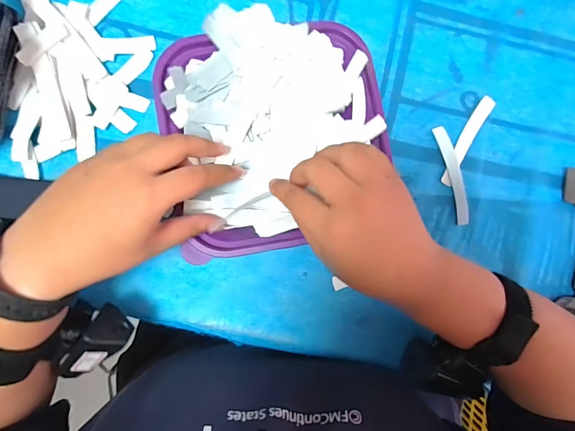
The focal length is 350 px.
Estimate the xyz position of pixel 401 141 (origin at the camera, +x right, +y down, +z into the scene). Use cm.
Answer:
(11.4, -7.3, 34.4)

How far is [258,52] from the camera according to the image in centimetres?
29.7

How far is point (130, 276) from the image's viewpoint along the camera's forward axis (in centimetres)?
31.4

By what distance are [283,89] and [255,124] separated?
0.039 m

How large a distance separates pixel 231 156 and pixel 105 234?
0.416 feet

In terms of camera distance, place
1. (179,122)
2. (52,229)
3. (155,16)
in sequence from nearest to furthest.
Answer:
(52,229) → (179,122) → (155,16)

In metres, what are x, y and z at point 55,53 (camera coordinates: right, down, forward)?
(-0.197, -0.138, 0.313)

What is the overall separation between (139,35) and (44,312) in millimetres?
253

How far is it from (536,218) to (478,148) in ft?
0.306

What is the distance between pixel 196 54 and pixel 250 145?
8.6 centimetres

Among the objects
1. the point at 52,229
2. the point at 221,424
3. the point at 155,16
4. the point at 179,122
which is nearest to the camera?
the point at 52,229

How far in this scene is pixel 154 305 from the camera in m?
0.317

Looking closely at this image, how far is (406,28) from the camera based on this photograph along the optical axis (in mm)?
349

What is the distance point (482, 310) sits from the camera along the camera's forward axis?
22.6 cm

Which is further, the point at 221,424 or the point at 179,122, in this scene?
the point at 179,122

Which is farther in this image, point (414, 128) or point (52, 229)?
point (414, 128)

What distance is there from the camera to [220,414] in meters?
0.261

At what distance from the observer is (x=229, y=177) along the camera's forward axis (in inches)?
10.54

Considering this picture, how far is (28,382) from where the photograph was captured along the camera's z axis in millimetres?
281

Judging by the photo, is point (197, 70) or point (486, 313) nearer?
point (486, 313)

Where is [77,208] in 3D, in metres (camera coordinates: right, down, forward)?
(-0.123, -0.004, 0.216)

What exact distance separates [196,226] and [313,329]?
14.6 cm

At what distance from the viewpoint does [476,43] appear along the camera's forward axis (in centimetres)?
35.3
